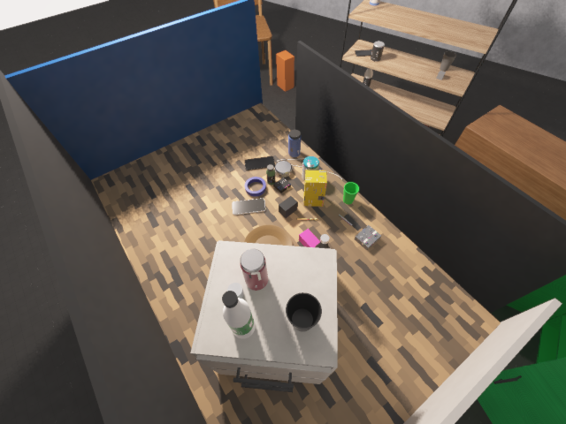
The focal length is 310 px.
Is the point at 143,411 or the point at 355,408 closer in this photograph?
the point at 143,411

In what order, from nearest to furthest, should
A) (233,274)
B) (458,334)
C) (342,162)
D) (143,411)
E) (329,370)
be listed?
1. (143,411)
2. (329,370)
3. (233,274)
4. (458,334)
5. (342,162)

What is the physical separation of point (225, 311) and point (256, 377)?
0.500 meters

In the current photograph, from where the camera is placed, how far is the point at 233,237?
1333mm

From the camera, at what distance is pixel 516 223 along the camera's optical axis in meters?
1.178

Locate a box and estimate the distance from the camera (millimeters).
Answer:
(367, 237), 1292 millimeters

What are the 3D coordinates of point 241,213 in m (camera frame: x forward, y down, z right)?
(1.393, 0.006, -0.187)

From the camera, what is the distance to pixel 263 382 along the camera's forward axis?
0.794 metres

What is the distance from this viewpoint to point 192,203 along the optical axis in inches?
56.56

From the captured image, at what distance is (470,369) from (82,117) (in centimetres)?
171.0

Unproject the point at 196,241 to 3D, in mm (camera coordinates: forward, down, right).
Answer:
(1324, 128, -373)

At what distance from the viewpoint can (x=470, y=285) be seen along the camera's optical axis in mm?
1554

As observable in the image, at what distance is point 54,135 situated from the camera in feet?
4.215

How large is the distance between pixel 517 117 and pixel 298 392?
2201 millimetres

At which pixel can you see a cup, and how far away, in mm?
[303, 311], 809 mm

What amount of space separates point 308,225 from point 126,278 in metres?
0.740

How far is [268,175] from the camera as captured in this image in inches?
56.52

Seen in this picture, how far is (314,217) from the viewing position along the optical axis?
1383 millimetres

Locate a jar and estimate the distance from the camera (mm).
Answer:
[294,143], 1504 mm

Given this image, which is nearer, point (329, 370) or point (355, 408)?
point (329, 370)
